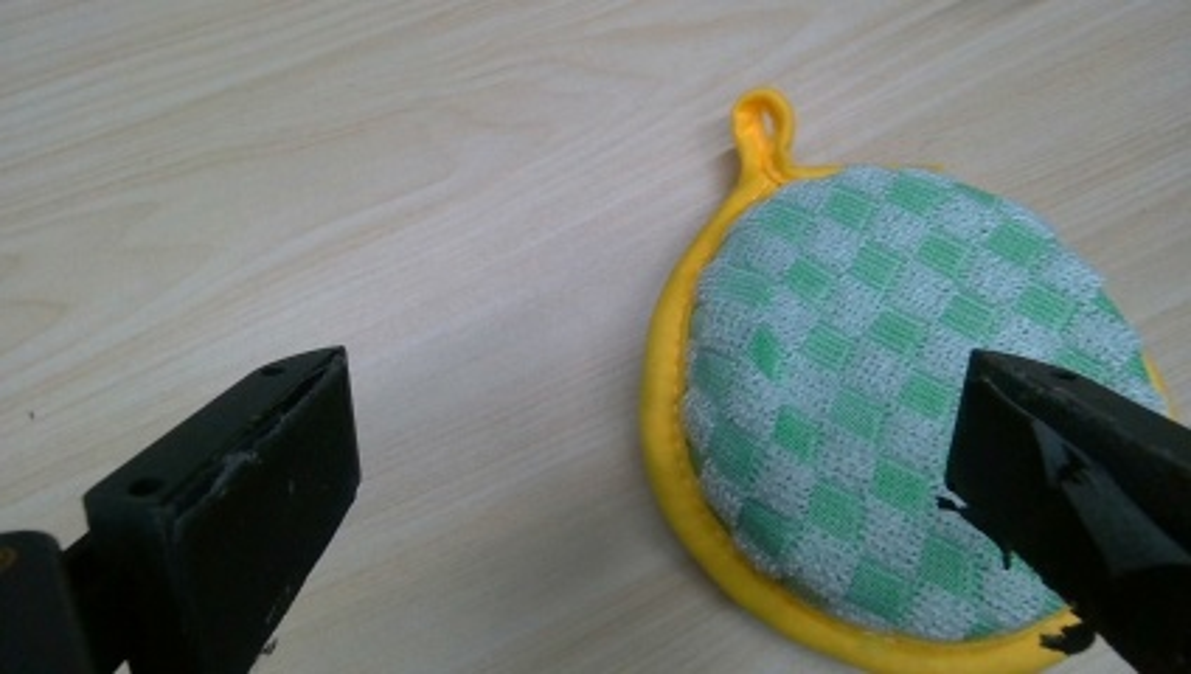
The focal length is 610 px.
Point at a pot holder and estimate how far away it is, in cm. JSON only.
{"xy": [860, 271], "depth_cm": 14.1}
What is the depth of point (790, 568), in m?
0.124
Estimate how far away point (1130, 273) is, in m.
0.171
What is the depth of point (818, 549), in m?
0.123
